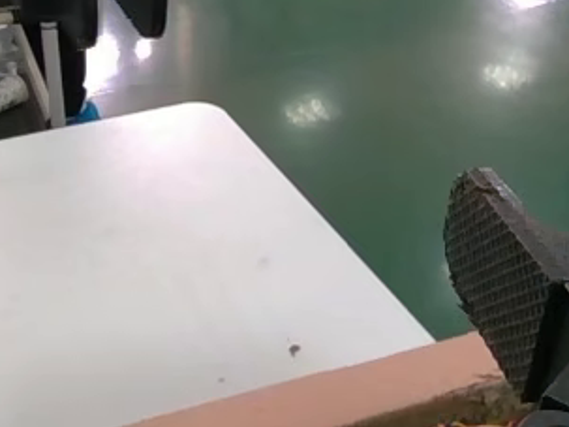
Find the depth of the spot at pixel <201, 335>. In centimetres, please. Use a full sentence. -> The distance from the camera to the spot at pixel <201, 335> is 77 centimetres.
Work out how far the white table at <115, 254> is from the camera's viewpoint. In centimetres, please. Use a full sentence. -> The distance from the camera to the white table at <115, 254> is 85 centimetres.
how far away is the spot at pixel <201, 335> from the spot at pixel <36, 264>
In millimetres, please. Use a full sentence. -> The straight-line distance between the spot at pixel <36, 264> and the spot at pixel <201, 335> is 200 millimetres.
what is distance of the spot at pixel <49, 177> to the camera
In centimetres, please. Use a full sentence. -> The spot at pixel <49, 177> is at a depth of 96 centimetres.
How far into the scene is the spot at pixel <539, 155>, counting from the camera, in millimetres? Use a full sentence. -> The spot at pixel <539, 155> sits 2402 millimetres from the camera.
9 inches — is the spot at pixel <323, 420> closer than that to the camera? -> Nope
